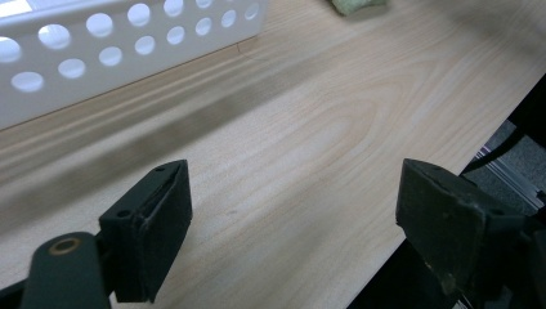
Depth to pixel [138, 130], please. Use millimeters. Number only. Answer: 125
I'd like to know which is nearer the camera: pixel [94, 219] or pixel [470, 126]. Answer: pixel [94, 219]
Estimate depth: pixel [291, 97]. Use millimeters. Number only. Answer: 156
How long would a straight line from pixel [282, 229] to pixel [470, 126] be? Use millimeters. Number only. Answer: 148
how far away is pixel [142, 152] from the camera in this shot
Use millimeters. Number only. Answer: 121
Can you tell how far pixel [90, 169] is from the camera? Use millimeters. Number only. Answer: 112
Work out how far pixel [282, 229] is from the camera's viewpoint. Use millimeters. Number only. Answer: 120
